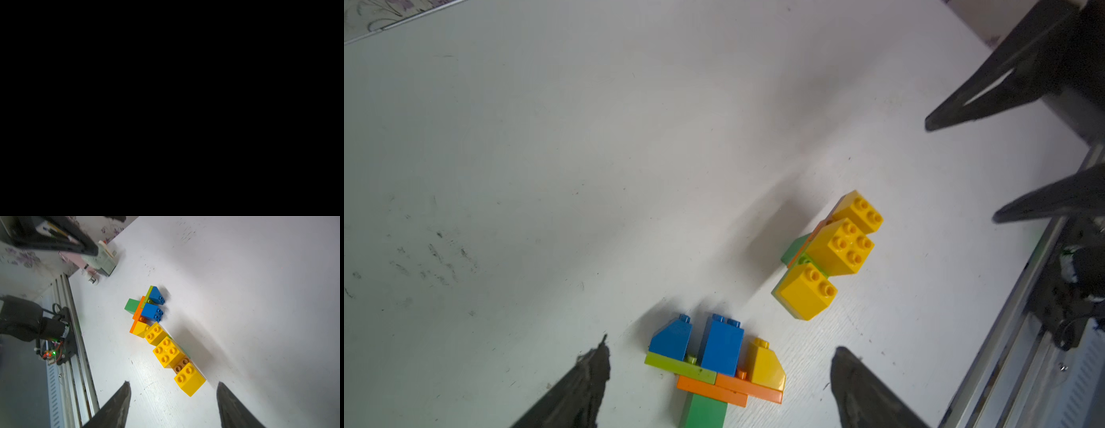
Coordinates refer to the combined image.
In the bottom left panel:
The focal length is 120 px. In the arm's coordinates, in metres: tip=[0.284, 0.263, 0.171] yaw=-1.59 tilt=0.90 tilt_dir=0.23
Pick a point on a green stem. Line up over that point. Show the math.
Green stem: at (148, 296)
Where the gripper would land: (187, 383)
Offset right in the picture ≈ -0.104 m
Offset up in the picture ≈ 0.183 m
Picture right, in the arm's axes = (cos(yaw), sin(yaw)) = (cos(-1.59), sin(-1.59)) = (-0.019, -1.000)
Picture up, in the arm's axes = (-sin(yaw), cos(yaw)) = (1.000, -0.019)
Move = offset right · picture right + offset up · picture up = -0.104 · (-0.019, -1.000) + 0.183 · (1.000, -0.019) = (0.185, 0.101) m
New position = tip + move = (0.284, 0.263) + (0.185, 0.101) = (0.469, 0.364) m
Distance to move = √(0.185² + 0.101²) = 0.211 m
Lined up before moving (within 0.02 m)? 0.211 ≥ 0.02, so no
